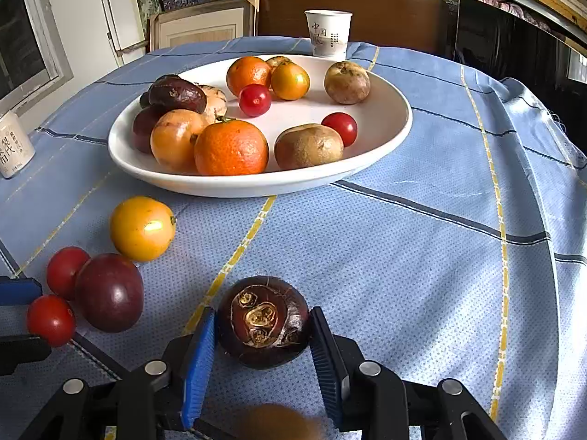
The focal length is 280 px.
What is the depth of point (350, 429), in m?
0.066
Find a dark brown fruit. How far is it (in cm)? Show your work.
Pixel: (263, 329)
Opposite edges: (216, 325), (306, 319)
Span in the image = √((306 − 216)² + (325 − 319)²) = 90 px
Real span ≈ 3.7 cm
Distance = focal length × real span ÷ span in the image = 280 × 3.7 ÷ 90 = 11.5 cm
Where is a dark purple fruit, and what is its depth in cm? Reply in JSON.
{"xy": [109, 287], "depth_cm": 11.9}
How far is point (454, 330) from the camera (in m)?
0.113
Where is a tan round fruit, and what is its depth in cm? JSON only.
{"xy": [345, 81], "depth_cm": 22.3}
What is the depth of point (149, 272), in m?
0.157
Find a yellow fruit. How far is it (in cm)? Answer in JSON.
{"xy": [143, 225], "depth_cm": 13.9}
